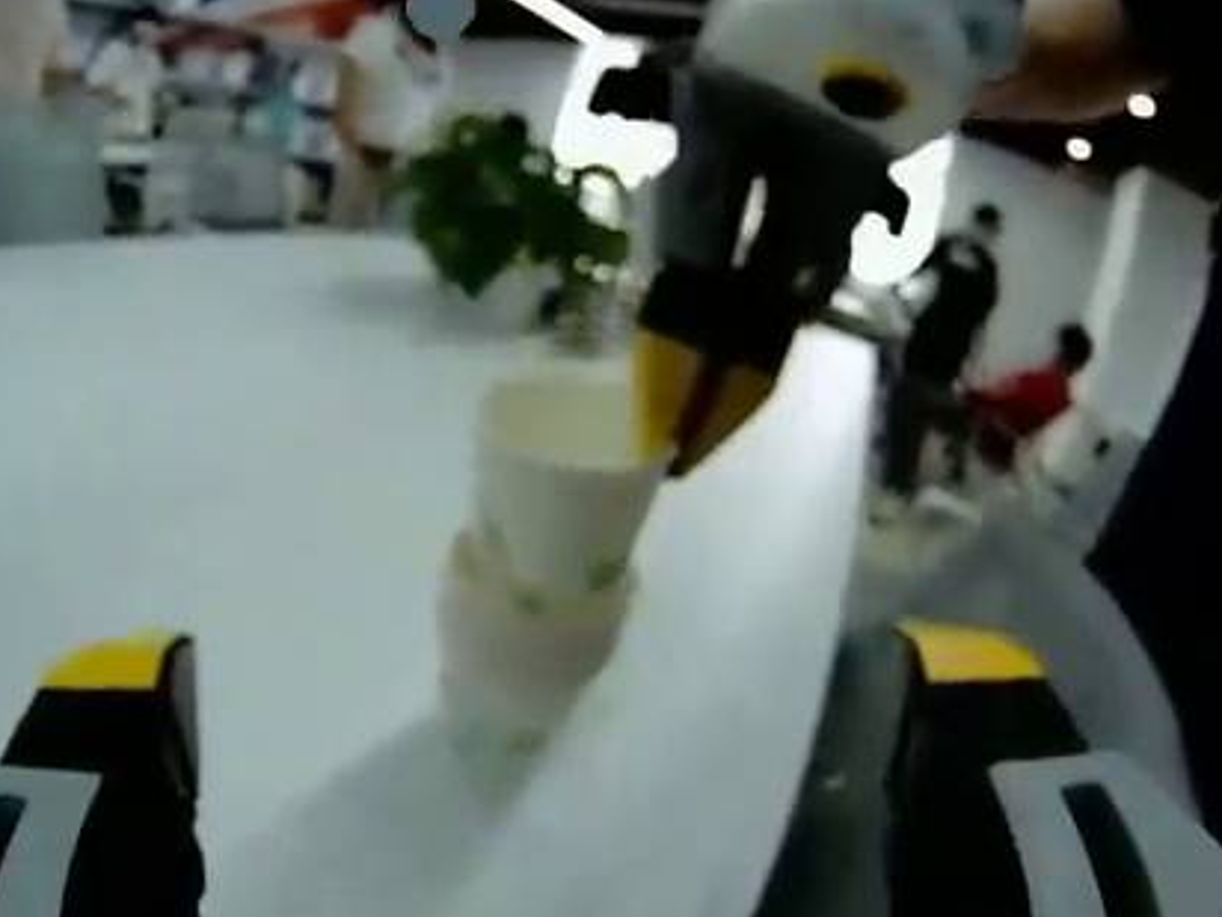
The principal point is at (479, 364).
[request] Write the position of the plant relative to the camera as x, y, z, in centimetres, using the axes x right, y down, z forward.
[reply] [-3.6, -21.6, 79.1]
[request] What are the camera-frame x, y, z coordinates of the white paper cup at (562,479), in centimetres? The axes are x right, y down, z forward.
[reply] [1.1, 3.0, 17.7]
